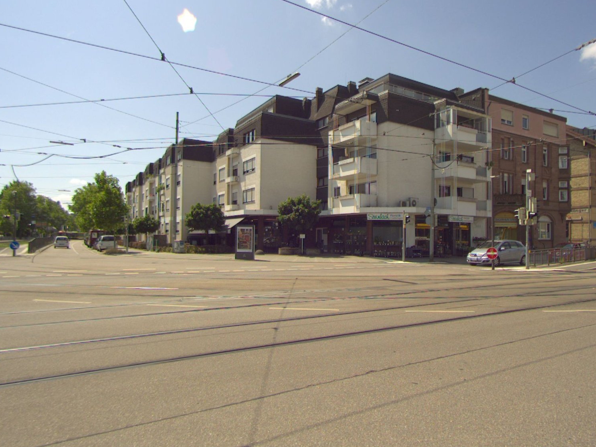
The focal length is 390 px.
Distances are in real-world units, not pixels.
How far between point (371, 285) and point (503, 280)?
5323 millimetres

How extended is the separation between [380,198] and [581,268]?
45.6 feet

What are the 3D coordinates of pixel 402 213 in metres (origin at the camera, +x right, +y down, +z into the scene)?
(7.34, -0.67, 27.50)

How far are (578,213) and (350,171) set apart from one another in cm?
3360

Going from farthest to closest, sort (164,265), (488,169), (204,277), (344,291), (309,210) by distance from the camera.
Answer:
(488,169), (309,210), (164,265), (204,277), (344,291)

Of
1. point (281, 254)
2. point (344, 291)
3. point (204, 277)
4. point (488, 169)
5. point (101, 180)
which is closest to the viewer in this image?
point (344, 291)

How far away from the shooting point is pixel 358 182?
117ft

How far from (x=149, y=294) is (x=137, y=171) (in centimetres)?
6604

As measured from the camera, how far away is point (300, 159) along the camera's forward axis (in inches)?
1492

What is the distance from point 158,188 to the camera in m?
52.8

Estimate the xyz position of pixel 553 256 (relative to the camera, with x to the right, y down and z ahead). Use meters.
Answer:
(15.65, 1.93, 24.09)

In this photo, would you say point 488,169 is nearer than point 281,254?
No

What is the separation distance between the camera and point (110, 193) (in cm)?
3684

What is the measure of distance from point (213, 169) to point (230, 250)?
53.7 ft

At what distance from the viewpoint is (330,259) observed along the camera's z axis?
26.2m

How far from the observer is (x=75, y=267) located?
55.7ft

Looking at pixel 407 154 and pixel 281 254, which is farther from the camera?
pixel 407 154

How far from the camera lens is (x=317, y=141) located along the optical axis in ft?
125

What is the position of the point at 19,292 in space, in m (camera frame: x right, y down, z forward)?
(-7.02, 1.66, 9.90)

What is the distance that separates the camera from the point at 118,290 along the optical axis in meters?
10.4

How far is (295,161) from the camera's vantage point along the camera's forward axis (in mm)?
37643

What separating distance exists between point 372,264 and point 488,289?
33.7 ft

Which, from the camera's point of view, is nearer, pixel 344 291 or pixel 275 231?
pixel 344 291
